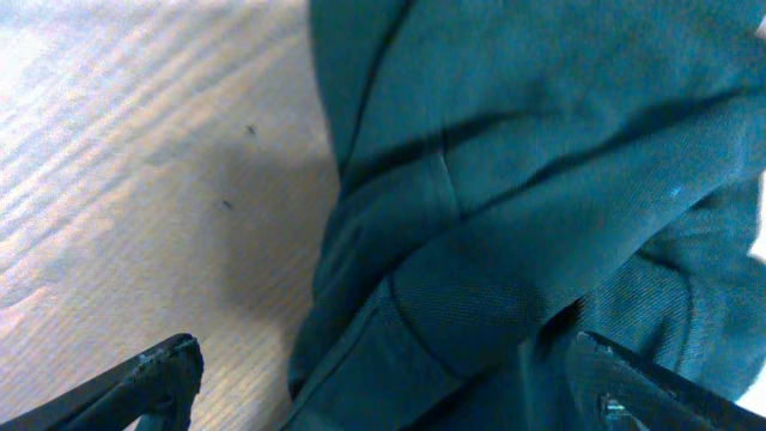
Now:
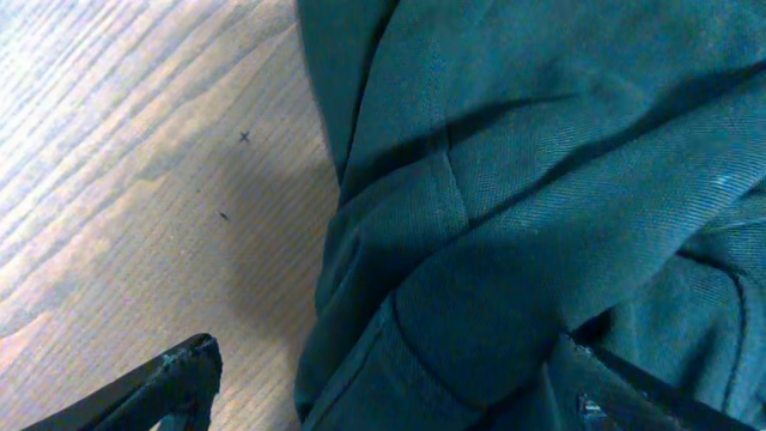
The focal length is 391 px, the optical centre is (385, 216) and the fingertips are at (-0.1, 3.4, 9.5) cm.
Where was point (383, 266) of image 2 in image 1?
[381, 253]
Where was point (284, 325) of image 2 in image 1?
[279, 308]
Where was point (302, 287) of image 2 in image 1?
[298, 274]
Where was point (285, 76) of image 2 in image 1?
[294, 76]
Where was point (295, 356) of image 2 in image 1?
[290, 335]
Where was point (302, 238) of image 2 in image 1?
[302, 228]
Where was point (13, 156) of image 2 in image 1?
[19, 134]
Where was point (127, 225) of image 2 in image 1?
[132, 207]
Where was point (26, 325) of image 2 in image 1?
[24, 298]
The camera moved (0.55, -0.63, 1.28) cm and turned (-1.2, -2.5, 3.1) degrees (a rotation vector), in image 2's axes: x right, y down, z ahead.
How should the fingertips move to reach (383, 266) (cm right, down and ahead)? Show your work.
In image 1: (381, 253)
Lens distortion: small
With the camera's turn undone = (381, 253) rotated by (1.2, 2.5, -3.1) degrees = (400, 244)
Parallax in y = 244 - 266 = -22 px
Pixels from centre = 244 - 216 = 28 px
Depth = (focal length × move down - pixels from centre × move ahead) / parallax = (391 × (-0.63) - 28 × 1.28) / (-22) = (-246.33 - 35.84) / (-22) = -282.17 / (-22) = 12.8 cm
Right of the camera = (x - centre x) × depth / focal length = (383 - 385) × 12.8 / 391 = -0.1 cm
Down from the camera = (y - centre y) × depth / focal length = (266 - 216) × 12.8 / 391 = 1.6 cm
From the fingertips = (right, down, depth) - fingertips = (-0.1, 1.6, 12.8) - (-0.1, 3.4, 9.5) = (0.0, -1.8, 3.3) cm
Between the fingers? no
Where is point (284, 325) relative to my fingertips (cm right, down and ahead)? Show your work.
In image 1: (279, 308)
Lens distortion: small
With the camera's turn undone = (279, 308) rotated by (1.2, 2.5, -3.1) degrees = (302, 304)
Parallax in y = 304 - 325 = -21 px
Pixels from centre = 304 - 216 = 88 px
Depth = (focal length × move down - pixels from centre × move ahead) / parallax = (391 × (-0.63) - 88 × 1.28) / (-21) = (-246.33 - 112.64) / (-21) = -358.97 / (-21) = 17.1 cm
Right of the camera = (x - centre x) × depth / focal length = (284 - 385) × 17.1 / 391 = -4.4 cm
Down from the camera = (y - centre y) × depth / focal length = (325 - 216) × 17.1 / 391 = 4.8 cm
From the fingertips = (right, down, depth) - fingertips = (-4.4, 4.8, 17.1) - (-0.1, 3.4, 9.5) = (-4.3, 1.4, 7.6) cm
Between the fingers? no
